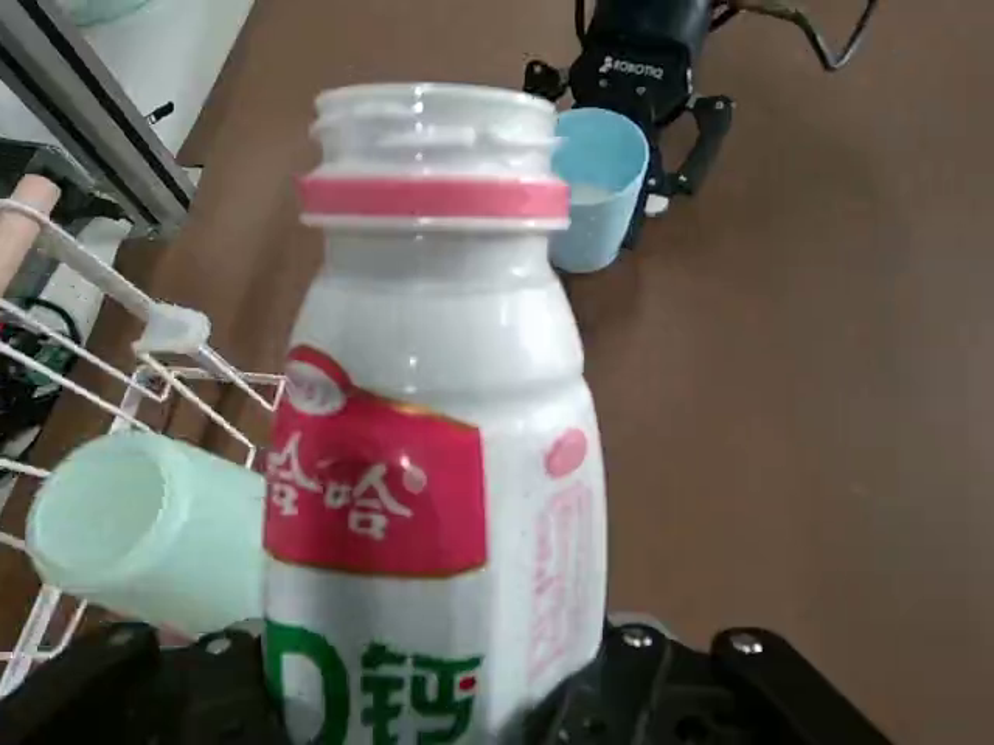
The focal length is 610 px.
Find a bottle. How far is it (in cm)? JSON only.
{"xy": [437, 452], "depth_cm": 7.9}
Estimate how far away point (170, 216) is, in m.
0.458
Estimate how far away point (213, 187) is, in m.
0.483
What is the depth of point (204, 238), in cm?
46.0
